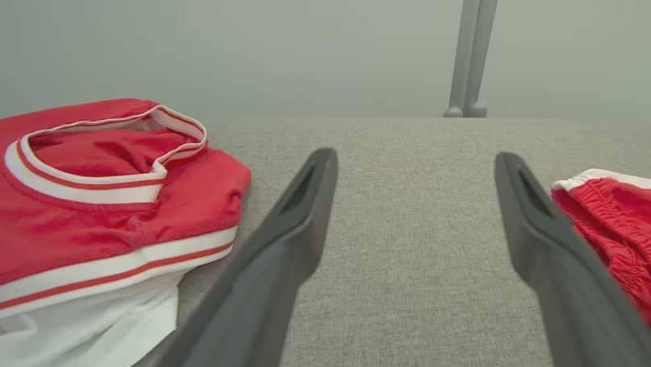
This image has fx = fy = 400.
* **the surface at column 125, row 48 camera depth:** 678 mm
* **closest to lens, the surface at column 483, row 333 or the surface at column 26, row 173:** the surface at column 483, row 333
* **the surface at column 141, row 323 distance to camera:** 221 mm
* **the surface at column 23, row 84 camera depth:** 718 mm
